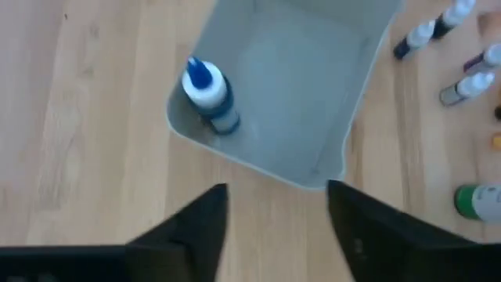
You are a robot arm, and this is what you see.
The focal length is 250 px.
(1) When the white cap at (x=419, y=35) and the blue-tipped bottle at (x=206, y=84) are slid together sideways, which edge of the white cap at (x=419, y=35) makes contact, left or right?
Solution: left
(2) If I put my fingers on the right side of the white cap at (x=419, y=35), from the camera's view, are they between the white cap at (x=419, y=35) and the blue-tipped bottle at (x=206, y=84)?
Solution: no
